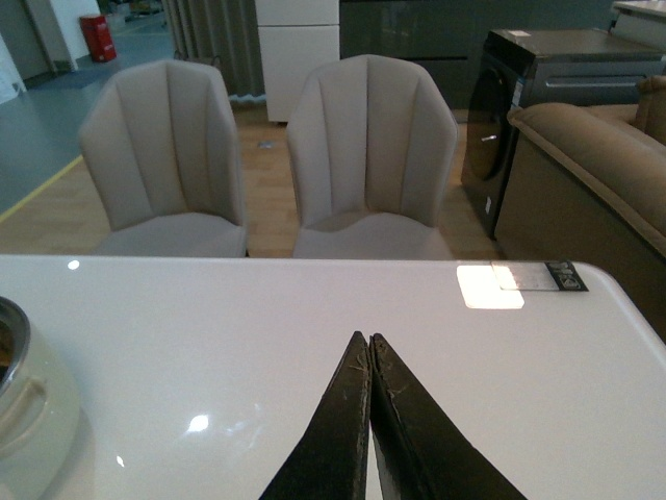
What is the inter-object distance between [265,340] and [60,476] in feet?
0.874

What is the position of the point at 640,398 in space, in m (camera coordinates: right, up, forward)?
(0.376, -0.176, 0.502)

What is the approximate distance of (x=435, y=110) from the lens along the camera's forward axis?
1069 millimetres

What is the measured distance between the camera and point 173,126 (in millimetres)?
1156

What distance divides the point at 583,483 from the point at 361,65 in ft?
3.316

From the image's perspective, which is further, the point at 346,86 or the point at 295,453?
the point at 346,86

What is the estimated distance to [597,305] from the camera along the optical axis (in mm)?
631

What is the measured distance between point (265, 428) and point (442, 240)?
89.8cm

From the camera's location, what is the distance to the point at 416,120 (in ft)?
3.619

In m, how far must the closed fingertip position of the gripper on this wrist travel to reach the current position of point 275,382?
0.445

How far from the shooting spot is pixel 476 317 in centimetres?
61.2

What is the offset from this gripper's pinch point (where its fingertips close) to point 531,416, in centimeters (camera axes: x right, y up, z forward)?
(22.4, -16.7, 38.2)

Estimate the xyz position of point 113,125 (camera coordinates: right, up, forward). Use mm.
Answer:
(-599, 353, 1123)

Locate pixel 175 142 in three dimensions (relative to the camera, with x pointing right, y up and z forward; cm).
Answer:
(-45.3, 32.3, 118.2)

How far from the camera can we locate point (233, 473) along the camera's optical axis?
0.416 m

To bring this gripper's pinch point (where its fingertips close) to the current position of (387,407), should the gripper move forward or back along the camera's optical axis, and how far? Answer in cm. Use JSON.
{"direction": "back", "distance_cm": 2.3}

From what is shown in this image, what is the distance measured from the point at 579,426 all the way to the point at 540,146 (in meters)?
1.223

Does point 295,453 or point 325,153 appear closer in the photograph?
point 295,453

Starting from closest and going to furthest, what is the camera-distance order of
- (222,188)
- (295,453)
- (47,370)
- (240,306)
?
1. (295,453)
2. (47,370)
3. (240,306)
4. (222,188)

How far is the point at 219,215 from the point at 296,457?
1.312 m

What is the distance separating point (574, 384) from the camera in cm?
51.8

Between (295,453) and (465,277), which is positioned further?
(465,277)

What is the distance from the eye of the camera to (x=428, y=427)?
0.070 meters

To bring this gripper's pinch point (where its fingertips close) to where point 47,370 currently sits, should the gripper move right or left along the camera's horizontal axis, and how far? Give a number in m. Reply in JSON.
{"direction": "left", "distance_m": 0.277}

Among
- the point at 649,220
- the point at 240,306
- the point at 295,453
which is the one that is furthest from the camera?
the point at 649,220

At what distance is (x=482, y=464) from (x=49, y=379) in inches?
17.07

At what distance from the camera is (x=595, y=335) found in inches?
22.90
